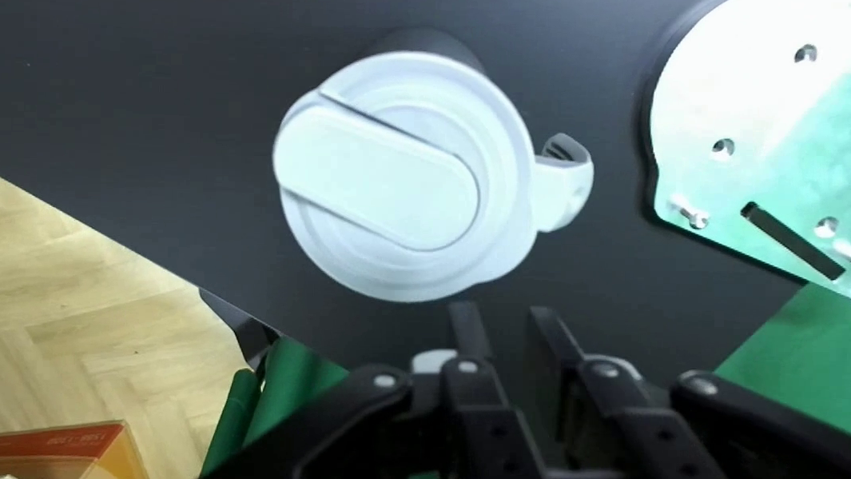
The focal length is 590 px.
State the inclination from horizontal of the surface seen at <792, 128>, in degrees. 1
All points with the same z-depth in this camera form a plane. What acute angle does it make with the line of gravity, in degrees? 69
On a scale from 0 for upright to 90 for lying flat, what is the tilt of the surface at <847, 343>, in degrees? 44
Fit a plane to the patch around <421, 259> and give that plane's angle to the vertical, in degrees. 72
